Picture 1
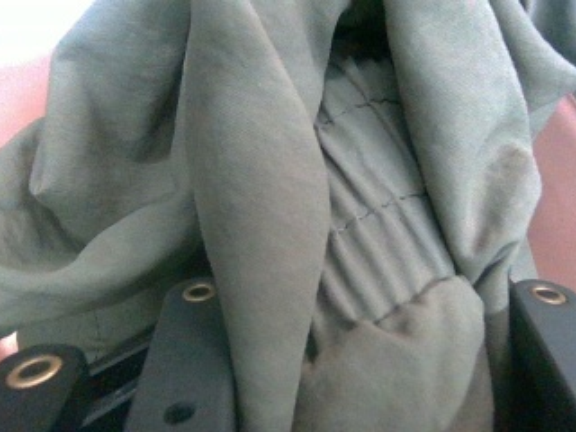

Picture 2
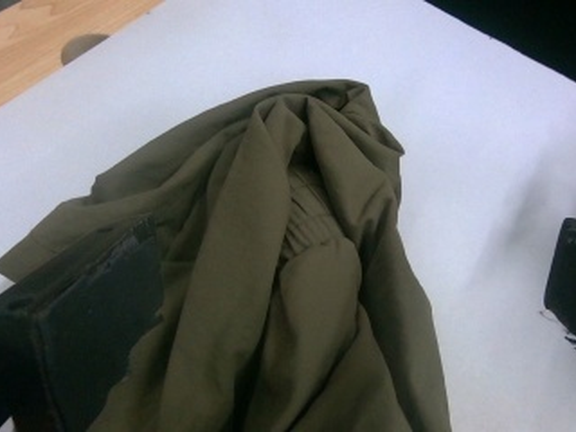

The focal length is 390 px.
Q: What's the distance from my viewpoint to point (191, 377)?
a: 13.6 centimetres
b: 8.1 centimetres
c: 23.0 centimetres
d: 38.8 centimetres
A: a
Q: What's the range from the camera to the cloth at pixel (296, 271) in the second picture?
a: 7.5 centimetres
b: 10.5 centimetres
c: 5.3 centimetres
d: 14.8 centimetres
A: d
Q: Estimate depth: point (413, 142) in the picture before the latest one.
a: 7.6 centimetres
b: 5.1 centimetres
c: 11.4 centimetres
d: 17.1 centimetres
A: a
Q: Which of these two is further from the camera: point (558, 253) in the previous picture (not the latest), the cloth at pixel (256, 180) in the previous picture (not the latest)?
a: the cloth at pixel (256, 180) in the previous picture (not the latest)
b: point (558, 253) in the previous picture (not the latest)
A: b
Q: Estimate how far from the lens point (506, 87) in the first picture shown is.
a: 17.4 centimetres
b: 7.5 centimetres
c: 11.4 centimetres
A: b
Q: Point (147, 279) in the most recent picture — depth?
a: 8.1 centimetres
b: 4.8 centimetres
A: a
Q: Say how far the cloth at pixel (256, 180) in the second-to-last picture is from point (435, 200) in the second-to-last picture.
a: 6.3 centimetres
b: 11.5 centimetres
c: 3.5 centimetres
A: c
